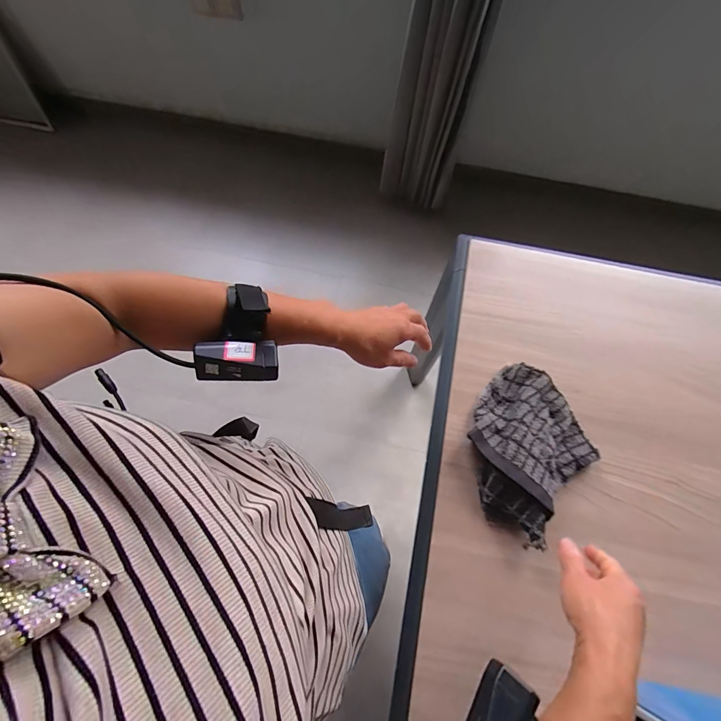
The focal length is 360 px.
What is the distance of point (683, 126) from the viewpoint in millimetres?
1248

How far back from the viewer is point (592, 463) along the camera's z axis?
48.2 centimetres

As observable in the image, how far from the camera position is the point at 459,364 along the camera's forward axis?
1.740 feet

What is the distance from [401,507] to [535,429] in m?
0.696

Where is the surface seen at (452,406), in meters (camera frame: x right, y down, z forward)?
(0.129, 0.064, 0.505)

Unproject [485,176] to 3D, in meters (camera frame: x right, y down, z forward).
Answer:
(0.472, -0.695, 1.364)

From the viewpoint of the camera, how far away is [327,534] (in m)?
0.360

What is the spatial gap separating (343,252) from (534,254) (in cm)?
145.4

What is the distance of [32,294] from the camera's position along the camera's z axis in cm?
23.8

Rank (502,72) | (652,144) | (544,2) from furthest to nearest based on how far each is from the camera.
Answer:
(652,144) → (502,72) → (544,2)

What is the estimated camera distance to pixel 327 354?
1.119 m

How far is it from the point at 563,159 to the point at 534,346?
1.198m

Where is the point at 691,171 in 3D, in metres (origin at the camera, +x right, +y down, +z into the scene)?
(1.225, -0.699, 1.338)

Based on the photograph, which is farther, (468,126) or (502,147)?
(502,147)

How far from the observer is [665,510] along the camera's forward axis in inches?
18.22

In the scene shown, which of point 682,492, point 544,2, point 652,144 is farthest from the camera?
point 652,144

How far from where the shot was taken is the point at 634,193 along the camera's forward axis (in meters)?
1.443

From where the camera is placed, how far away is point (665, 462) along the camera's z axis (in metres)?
0.486

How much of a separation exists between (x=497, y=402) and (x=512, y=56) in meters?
1.046

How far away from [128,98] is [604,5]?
157.0 centimetres

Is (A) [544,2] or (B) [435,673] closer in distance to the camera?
(B) [435,673]

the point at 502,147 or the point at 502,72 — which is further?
the point at 502,147

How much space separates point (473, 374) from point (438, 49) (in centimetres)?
95.0
